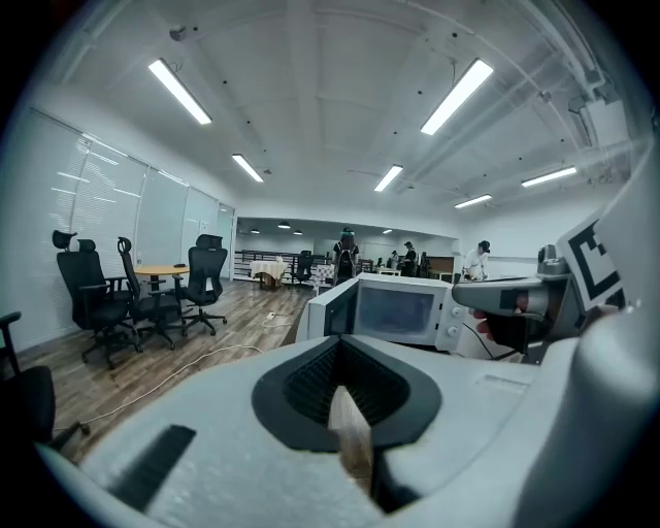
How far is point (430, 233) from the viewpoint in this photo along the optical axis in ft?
17.196

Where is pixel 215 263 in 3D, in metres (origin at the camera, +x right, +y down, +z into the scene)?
(-1.506, 0.023, 1.685)

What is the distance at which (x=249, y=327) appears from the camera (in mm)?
2007

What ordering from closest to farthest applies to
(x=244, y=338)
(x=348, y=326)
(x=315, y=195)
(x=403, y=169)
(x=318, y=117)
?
(x=348, y=326) < (x=244, y=338) < (x=318, y=117) < (x=403, y=169) < (x=315, y=195)

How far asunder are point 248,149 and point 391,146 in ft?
11.320

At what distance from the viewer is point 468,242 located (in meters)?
4.677

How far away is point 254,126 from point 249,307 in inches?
149.46

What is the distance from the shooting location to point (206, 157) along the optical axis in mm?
2670

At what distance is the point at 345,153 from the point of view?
11.312ft

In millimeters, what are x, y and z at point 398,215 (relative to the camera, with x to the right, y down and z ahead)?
(2244, -1638, 5115)

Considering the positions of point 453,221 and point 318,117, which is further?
point 453,221

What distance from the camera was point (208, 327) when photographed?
1768 mm

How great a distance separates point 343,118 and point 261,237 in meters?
4.615

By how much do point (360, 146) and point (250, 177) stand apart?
11.300 feet

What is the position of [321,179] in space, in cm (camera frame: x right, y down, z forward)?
(-43.2, -267.0, 472.7)

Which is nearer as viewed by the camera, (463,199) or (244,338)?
(244,338)

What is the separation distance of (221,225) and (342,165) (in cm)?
390.2

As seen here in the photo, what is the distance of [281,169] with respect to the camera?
432.6 cm

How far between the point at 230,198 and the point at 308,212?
8.189 ft

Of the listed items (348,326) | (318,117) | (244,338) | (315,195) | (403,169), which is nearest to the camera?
(348,326)

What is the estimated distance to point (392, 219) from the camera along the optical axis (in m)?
5.109

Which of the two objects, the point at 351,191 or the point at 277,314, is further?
the point at 351,191

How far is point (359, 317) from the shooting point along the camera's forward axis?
60.2 cm
